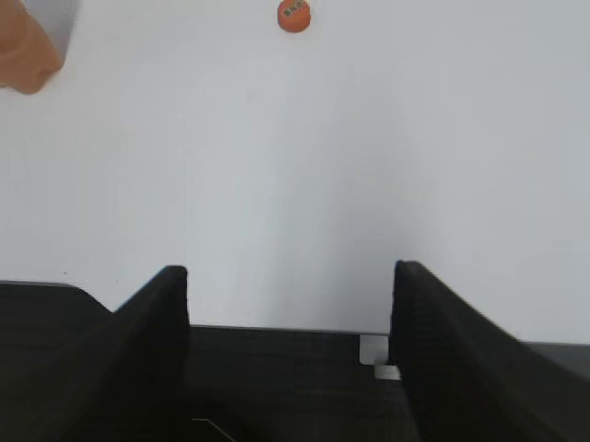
The gap from the gripper tips to the bottle at (29, 57) is around 32.1cm.
The gap from the gripper tips to the orange cap at (291, 13) is around 32.2cm.
